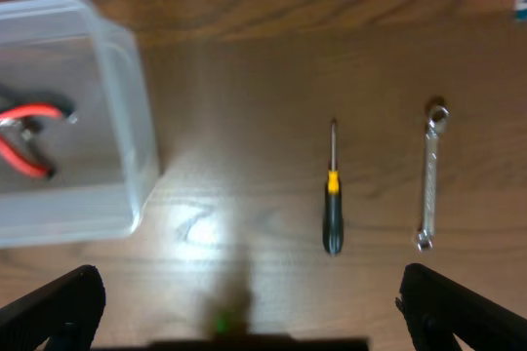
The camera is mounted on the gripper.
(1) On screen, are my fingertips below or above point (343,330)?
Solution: above
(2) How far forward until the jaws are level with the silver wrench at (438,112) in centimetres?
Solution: 24.7
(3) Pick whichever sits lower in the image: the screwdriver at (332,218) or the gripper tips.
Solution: the gripper tips
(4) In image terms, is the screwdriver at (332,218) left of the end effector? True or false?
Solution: false
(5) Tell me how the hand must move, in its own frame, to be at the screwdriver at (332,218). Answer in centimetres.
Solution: right: 9.3, down: 11.8, forward: 22.6
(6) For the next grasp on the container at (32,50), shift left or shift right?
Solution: left
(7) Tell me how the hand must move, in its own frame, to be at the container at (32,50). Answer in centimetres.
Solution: left: 22.3, up: 5.3, forward: 27.5
